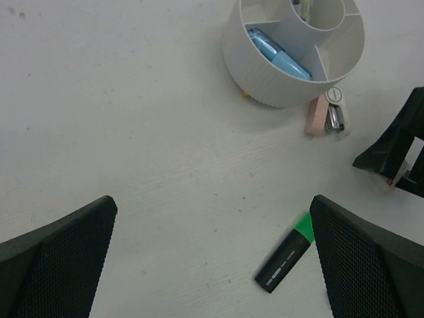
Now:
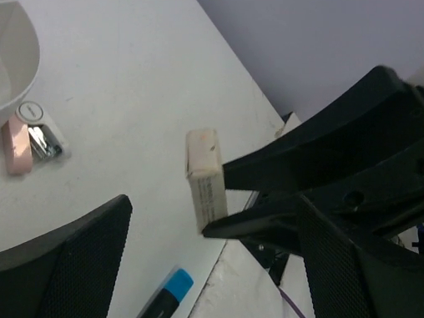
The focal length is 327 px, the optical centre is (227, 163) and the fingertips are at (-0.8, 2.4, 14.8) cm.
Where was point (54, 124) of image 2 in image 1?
[346, 108]
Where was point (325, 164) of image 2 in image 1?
out of view
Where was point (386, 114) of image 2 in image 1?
out of view
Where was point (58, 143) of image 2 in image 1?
[343, 123]
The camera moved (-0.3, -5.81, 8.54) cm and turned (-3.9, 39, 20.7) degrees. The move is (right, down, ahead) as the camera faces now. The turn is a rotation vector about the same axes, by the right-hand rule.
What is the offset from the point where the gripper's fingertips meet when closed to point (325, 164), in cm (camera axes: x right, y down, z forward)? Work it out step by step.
Same point in image 1: out of view, so can't triangulate
Depth ≈ 19.3 cm
Right of the camera = (x - centre x) × depth / focal length = (325 - 227) × 19.3 / 327 = 5.8 cm
Down from the camera = (y - centre y) × depth / focal length = (164 - 163) × 19.3 / 327 = 0.1 cm
From the fingertips = (right, down, depth) - fingertips = (5.8, 0.1, 19.3) - (-0.8, 2.4, 14.8) = (6.6, -2.3, 4.5) cm
Between the fingers? no
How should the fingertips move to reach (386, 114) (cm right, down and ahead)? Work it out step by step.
Same point in image 1: out of view, so can't triangulate
Depth ≈ 16.9 cm
Right of the camera = (x - centre x) × depth / focal length = (386 - 227) × 16.9 / 327 = 8.2 cm
Down from the camera = (y - centre y) × depth / focal length = (114 - 163) × 16.9 / 327 = -2.5 cm
From the fingertips = (right, down, depth) - fingertips = (8.2, -2.5, 16.9) - (-0.8, 2.4, 14.8) = (9.0, -4.9, 2.1) cm
Between the fingers? no
